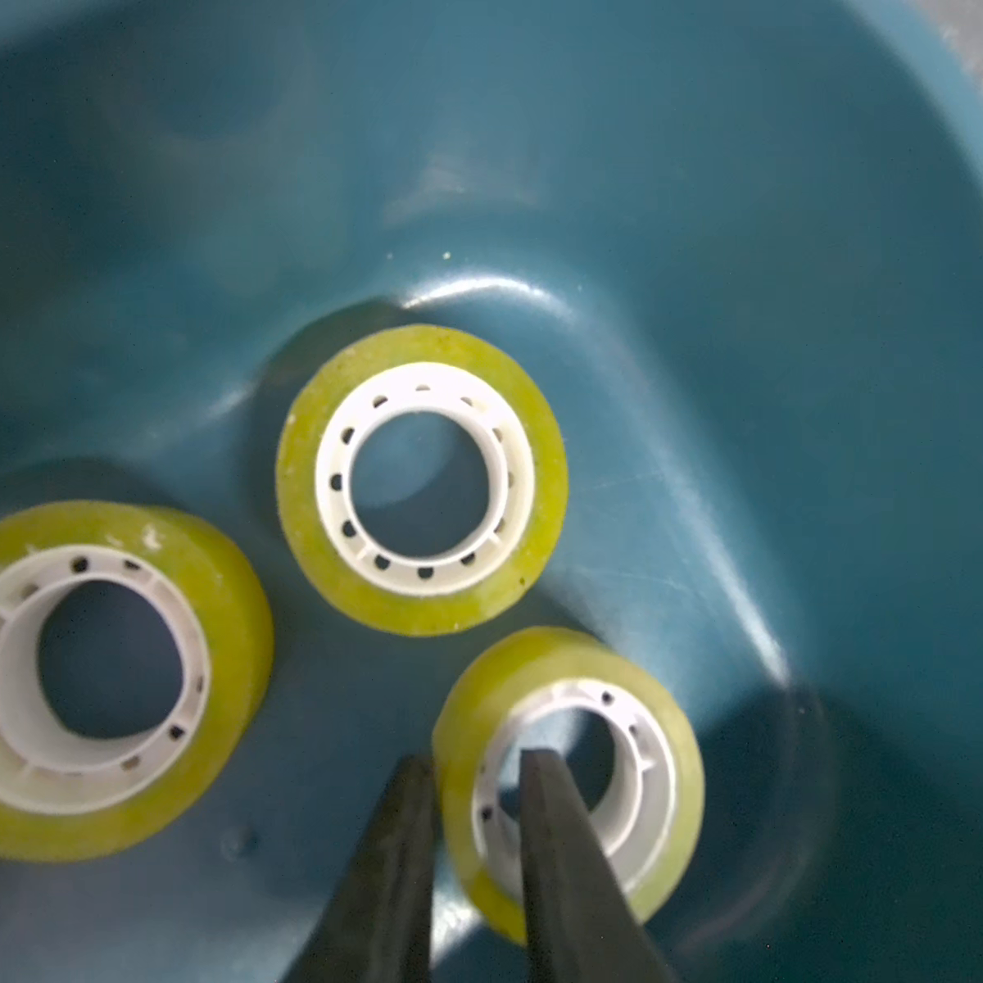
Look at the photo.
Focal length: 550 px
Operator: Is the tape roll at (43,793) more than 40 mm from the gripper's fingertips in a straight line?
A: Yes
B: No
Robot: A
Operator: The yellow roll at (420,366) stays where it is. Does the tape roll at (43,793) need to be moved left or right to reach it?
A: right
B: left
Robot: A
Operator: Does forward motion of 60 mm put the gripper's fingertips on the near side of the point level with the yellow roll at (420,366)?
A: Yes
B: No
Robot: B
Operator: As seen in the frame, should the yellow roll at (420,366) be carried up or down to reach the tape roll at (43,793)?
A: down
B: up
Robot: A
